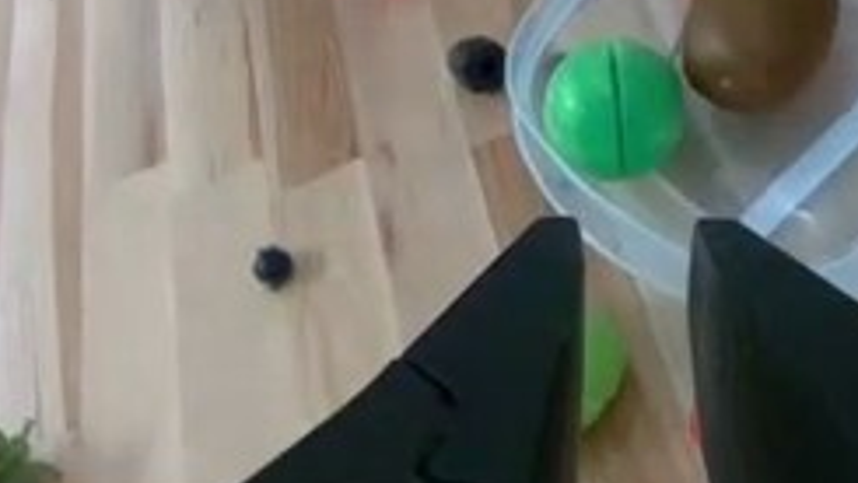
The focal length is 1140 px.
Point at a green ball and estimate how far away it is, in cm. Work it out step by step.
Location: (614, 106)
Opposite edges: (544, 110), (684, 110)
Apparent span = 684 - 544 = 140 px
Real span ~ 4.8 cm
Depth = focal length * real span / apparent span = 1140 * 4.8 / 140 = 39.1 cm
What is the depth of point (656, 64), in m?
0.385
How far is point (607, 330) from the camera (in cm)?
36.8
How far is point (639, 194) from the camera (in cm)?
41.2
